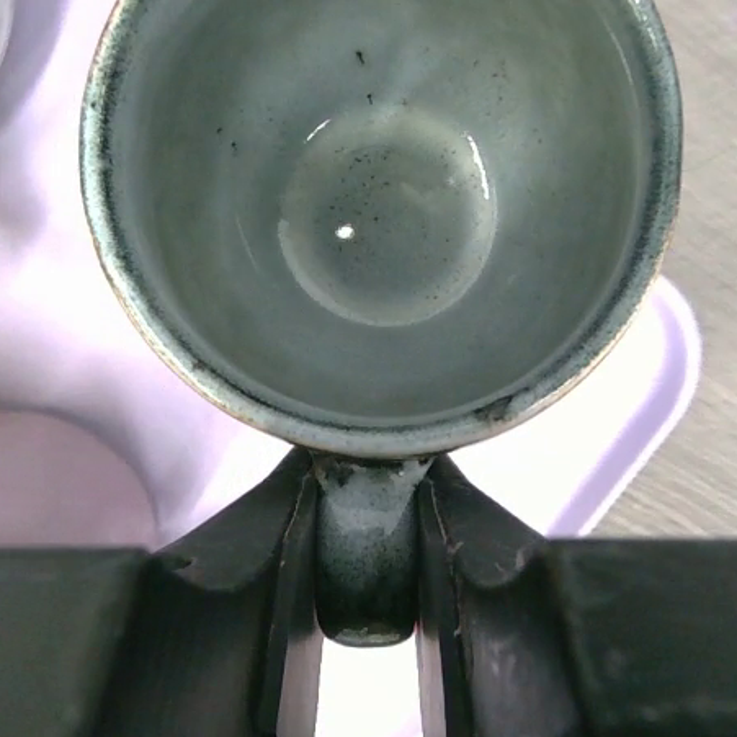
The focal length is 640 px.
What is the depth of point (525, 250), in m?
0.117
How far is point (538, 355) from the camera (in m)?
0.101
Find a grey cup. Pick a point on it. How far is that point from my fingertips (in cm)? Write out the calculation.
Where the fingertips would meet: at (369, 444), depth ~ 14.9 cm
Grey cup: at (381, 188), depth ~ 12.5 cm
Forward = object depth - fingertip depth = 12.5 - 14.9 = -2.4 cm
Right of the fingertips ~ 0.3 cm
Down from the fingertips ~ -5.3 cm
Straight-line distance = sqrt(forward**2 + right**2 + down**2) = sqrt((-2.4)**2 + 0.3**2 + (-5.3)**2) = 5.8 cm
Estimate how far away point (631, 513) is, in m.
0.230
